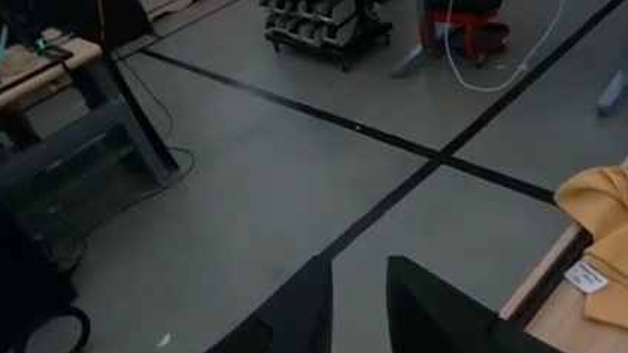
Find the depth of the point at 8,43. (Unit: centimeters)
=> 248.1
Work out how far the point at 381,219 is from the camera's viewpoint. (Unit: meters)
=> 2.172
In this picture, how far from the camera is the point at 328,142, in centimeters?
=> 278.4
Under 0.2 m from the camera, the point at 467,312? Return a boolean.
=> true
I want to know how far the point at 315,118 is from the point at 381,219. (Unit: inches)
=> 41.3
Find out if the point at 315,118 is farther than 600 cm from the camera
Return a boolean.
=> false
